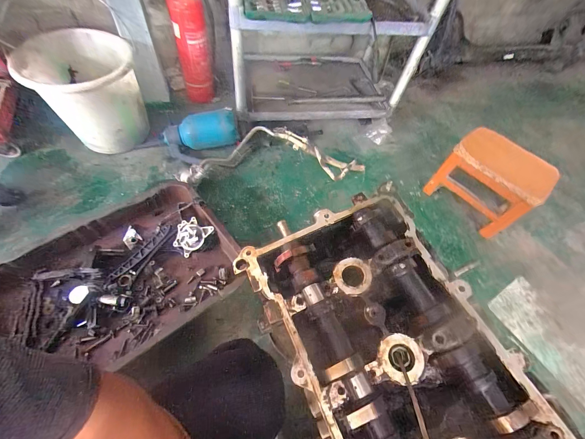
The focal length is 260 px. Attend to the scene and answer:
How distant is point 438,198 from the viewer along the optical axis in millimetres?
1049

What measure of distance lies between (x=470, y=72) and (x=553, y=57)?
626 millimetres

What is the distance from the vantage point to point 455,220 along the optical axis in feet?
3.25

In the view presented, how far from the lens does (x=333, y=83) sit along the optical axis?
1199 mm

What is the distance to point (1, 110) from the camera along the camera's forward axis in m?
0.87

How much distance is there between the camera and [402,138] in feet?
3.96

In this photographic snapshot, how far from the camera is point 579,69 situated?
5.665 ft

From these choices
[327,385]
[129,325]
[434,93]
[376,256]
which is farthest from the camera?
[434,93]

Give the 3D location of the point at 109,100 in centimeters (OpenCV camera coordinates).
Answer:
(-55.6, -36.3, 79.9)

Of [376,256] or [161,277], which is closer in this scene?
[376,256]

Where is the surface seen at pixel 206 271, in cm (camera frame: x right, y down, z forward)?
(-26.0, 15.8, 79.4)

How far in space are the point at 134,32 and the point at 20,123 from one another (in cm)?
51.1

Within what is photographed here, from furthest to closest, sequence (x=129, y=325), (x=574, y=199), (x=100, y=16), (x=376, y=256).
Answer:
(x=574, y=199) → (x=100, y=16) → (x=129, y=325) → (x=376, y=256)

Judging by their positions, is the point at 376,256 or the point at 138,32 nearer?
the point at 376,256

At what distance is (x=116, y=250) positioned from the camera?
77.4 centimetres

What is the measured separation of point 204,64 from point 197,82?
0.12 m

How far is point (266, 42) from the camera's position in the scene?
1.21 m

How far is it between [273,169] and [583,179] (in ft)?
4.60

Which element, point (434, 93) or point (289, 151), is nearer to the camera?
point (289, 151)

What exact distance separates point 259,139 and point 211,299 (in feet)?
2.17

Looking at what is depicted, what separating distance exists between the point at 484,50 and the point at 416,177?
1.06 meters

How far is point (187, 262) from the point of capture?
2.637 ft

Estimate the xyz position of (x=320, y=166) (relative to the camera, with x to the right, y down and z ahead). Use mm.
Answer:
(108, -207, 1021)
